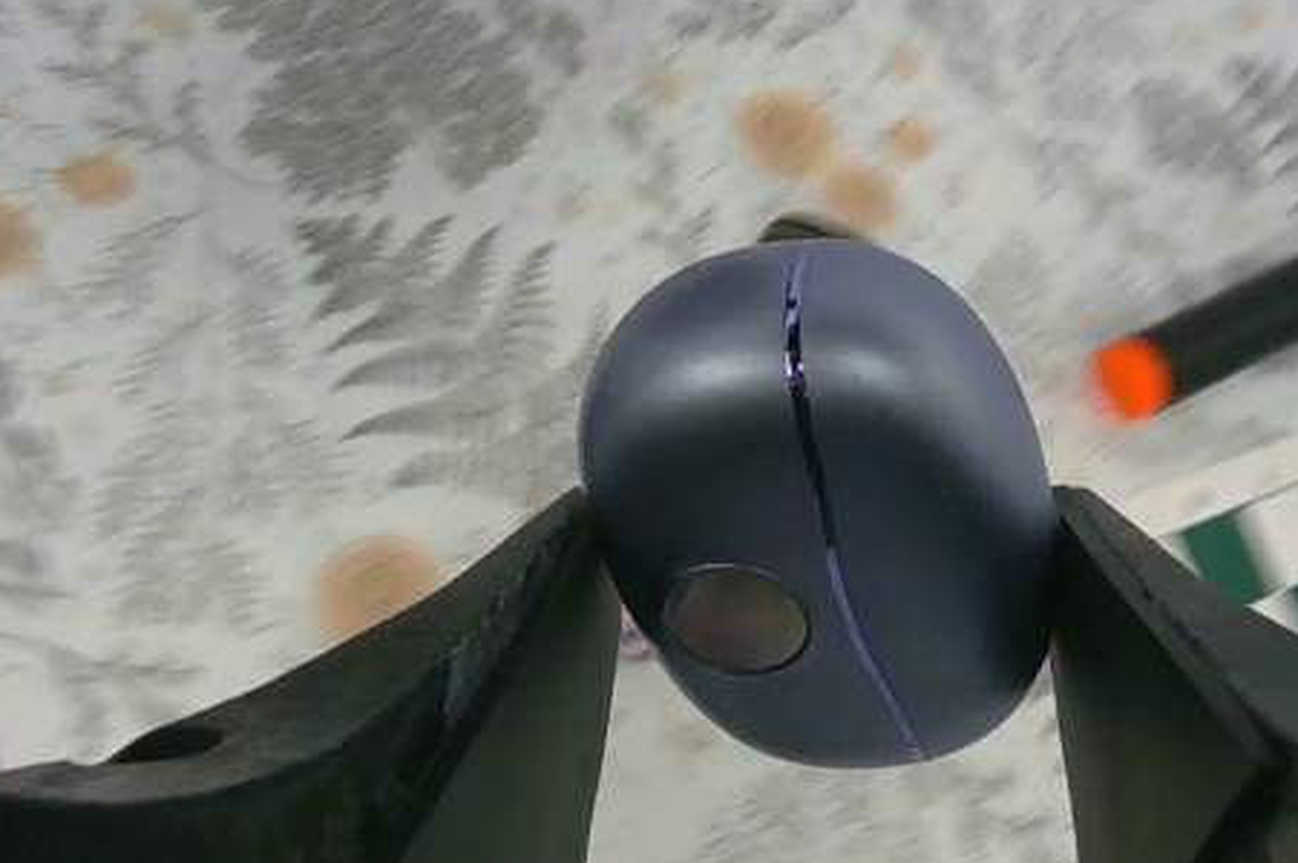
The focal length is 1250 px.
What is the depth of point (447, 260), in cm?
45.0
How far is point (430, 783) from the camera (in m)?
0.08
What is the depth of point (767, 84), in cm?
51.8
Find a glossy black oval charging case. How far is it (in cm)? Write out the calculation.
Location: (813, 464)
Opposite edges: (609, 563), (1041, 449)
Size in the image = sqrt((1041 - 609)^2 + (563 - 449)^2) = 447 px
Actual size: about 4.5 cm
Depth = focal length * actual size / size in the image = 1250 * 4.5 / 447 = 12.6 cm
